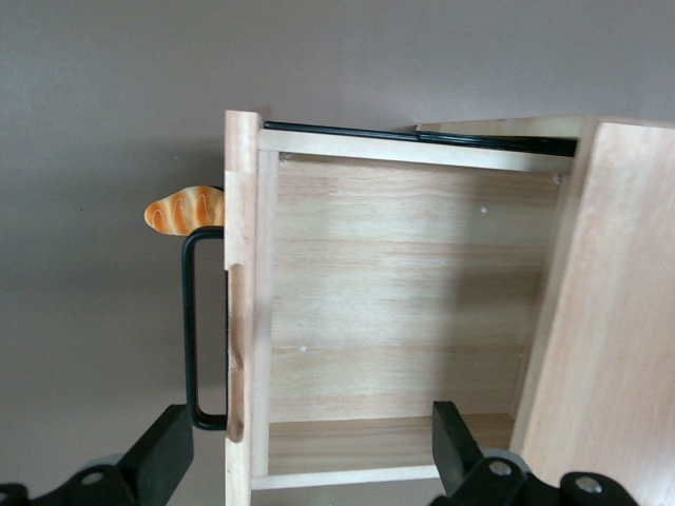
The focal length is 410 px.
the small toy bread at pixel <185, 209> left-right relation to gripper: Left.
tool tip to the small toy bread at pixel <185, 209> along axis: 35 cm.
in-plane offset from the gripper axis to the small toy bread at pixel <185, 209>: Left 18 cm, up 6 cm.
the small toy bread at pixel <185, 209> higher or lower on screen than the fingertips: Higher.
